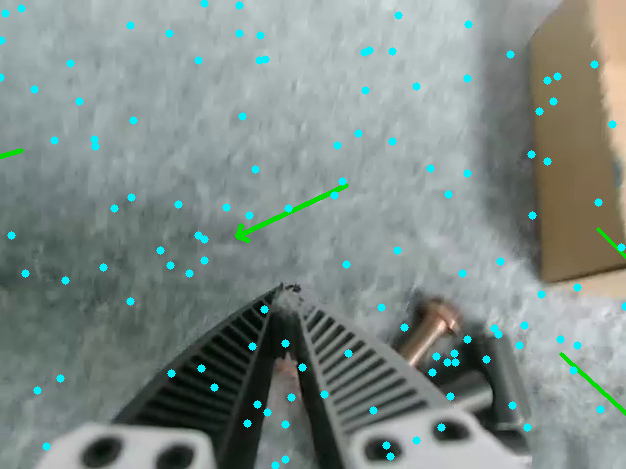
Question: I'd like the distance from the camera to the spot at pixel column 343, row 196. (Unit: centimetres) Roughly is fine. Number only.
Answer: 20

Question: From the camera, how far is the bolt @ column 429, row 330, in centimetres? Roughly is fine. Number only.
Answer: 18

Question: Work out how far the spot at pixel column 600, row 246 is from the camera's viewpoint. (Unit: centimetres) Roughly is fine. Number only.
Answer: 17

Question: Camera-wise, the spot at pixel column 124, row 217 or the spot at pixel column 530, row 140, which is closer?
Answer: spot at pixel column 124, row 217

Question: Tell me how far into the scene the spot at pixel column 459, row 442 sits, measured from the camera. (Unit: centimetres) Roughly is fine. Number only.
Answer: 7

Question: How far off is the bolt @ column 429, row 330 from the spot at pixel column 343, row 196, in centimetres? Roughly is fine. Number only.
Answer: 7

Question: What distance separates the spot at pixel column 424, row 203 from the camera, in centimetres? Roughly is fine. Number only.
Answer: 21

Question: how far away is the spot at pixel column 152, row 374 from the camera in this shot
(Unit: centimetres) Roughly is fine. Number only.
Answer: 16

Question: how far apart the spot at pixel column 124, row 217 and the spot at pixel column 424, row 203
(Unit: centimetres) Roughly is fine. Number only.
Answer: 13

